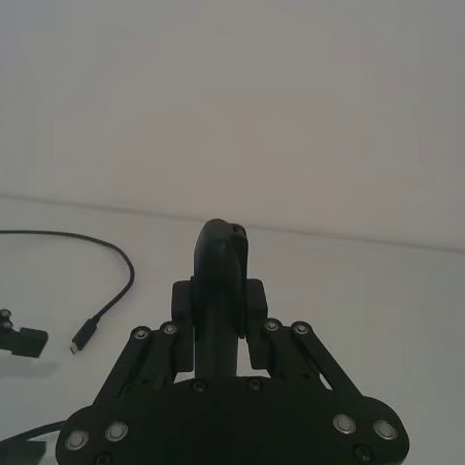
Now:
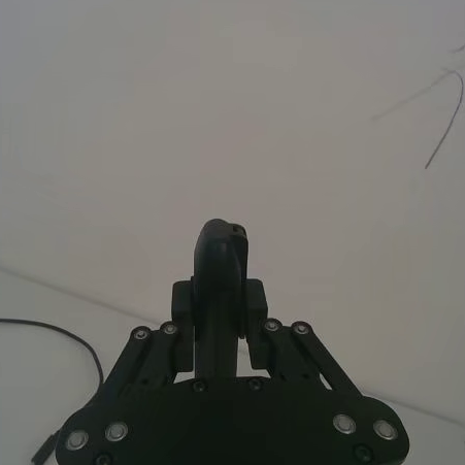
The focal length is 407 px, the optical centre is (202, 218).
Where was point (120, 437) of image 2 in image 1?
on the gripper
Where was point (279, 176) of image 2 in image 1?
[282, 19]
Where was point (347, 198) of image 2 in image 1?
[363, 27]
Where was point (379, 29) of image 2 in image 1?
out of view
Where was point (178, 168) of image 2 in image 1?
[170, 37]
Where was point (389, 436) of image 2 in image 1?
on the gripper
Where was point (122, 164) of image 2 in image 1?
[108, 48]
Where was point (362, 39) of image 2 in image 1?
out of view
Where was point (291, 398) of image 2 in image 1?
on the gripper
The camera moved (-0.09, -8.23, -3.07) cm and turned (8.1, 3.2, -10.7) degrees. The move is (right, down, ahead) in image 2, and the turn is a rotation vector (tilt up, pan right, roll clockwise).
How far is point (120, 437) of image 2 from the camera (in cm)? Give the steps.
In image 1: it moves with the camera, so can't triangulate
Estimated depth ~ 9.6 cm
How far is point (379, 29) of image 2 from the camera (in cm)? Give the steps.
In image 1: out of view, so can't triangulate
Estimated depth ~ 42.5 cm
